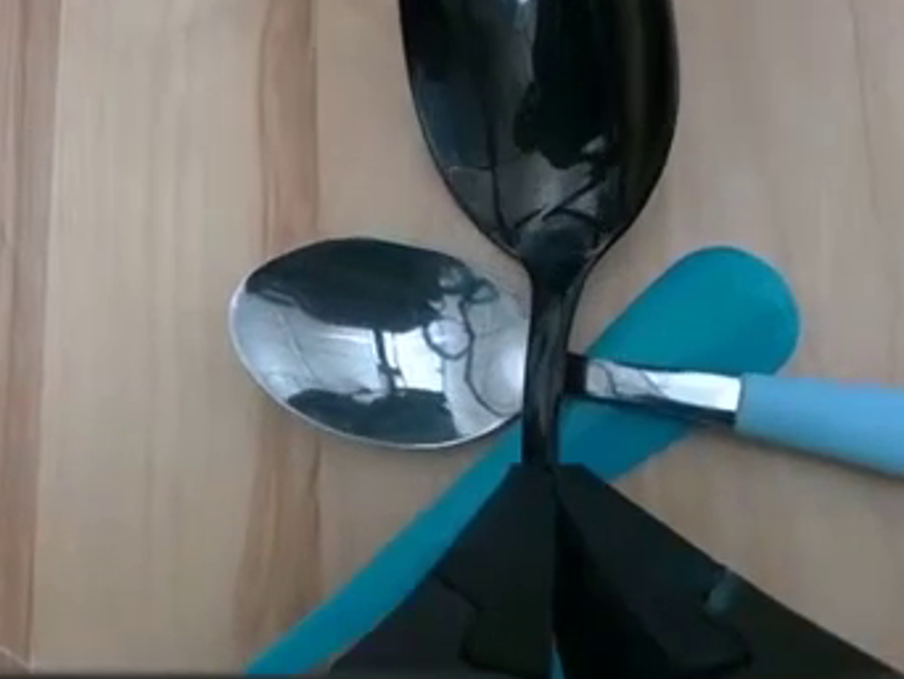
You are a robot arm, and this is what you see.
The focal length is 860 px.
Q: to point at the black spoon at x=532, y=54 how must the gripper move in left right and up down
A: 1 millimeter left, 53 millimeters up
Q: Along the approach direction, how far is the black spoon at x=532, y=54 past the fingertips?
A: about 25 millimeters
